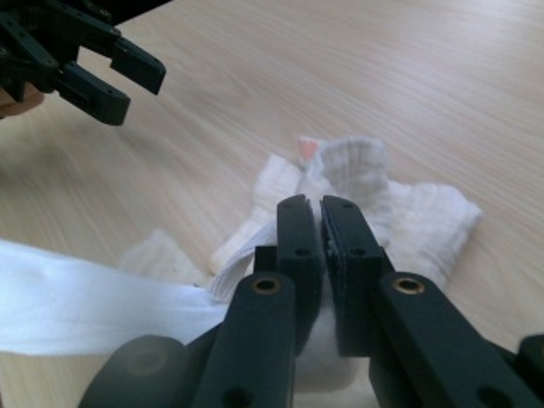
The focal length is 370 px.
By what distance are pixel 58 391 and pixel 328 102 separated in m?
0.281

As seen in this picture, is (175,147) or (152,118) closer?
(175,147)

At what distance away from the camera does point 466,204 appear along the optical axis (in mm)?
216

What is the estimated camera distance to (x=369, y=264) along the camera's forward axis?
0.253ft

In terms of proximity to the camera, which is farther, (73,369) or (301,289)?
(73,369)

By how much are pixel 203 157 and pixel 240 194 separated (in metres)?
0.057

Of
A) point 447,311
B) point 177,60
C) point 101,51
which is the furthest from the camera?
point 177,60

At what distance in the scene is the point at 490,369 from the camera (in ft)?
0.158

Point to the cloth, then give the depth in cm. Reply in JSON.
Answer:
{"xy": [381, 204], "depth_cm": 19.8}

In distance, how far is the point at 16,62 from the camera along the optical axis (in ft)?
0.683

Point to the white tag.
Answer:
(65, 301)

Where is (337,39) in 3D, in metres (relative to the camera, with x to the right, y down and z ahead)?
(0.070, -0.175, 0.392)

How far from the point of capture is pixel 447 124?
0.283m

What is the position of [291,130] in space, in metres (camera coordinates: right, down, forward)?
(0.017, -0.062, 0.309)

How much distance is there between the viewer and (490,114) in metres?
0.284

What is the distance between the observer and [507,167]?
0.249m

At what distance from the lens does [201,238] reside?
0.251 meters

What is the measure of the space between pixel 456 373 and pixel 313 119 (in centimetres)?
28.2
